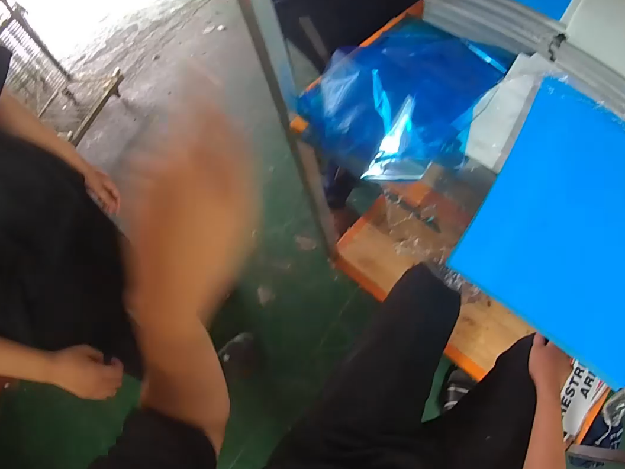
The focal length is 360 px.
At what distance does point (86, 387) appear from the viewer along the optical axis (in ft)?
1.374

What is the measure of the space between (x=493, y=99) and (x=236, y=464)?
1.161 metres

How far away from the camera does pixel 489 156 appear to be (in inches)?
15.36

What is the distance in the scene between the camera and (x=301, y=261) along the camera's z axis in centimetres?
124.6

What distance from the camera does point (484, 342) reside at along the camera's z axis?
0.884 meters

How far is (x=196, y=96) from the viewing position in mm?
1765

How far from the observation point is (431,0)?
531 millimetres

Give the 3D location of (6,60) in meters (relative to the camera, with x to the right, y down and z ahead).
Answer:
(-0.523, -0.306, 0.403)

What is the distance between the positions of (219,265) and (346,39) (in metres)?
0.738

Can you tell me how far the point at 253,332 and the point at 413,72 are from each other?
0.890 m

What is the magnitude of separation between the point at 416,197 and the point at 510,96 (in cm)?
19.9

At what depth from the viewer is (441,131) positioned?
16.86 inches

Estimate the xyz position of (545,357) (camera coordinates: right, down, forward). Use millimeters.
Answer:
(391, 203, 487)

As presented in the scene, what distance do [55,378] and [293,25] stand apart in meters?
0.819

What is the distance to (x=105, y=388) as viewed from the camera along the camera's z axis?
0.431 m

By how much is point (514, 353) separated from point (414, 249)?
351 mm

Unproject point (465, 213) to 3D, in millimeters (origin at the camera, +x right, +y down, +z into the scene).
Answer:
(187, -25, 413)

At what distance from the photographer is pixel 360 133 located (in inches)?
20.10
